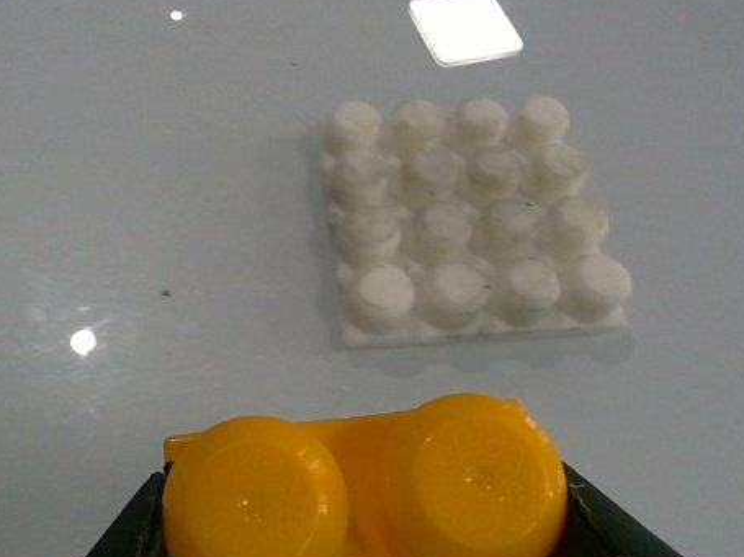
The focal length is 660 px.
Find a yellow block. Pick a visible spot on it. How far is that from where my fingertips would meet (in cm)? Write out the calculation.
Where the fingertips would meet: pixel (337, 465), depth ≈ 10.2 cm
Yellow block: pixel (434, 502), depth ≈ 8.6 cm
Forward = object depth - fingertip depth = 8.6 - 10.2 = -1.6 cm
Right of the fingertips ≈ 1.1 cm
Down from the fingertips ≈ 0.2 cm
Distance = √(forward² + right² + down²) = √((-1.6)² + 1.1² + 0.2²) = 2.0 cm
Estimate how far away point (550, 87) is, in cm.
36.6
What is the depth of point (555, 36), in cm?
38.8
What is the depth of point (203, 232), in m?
0.313
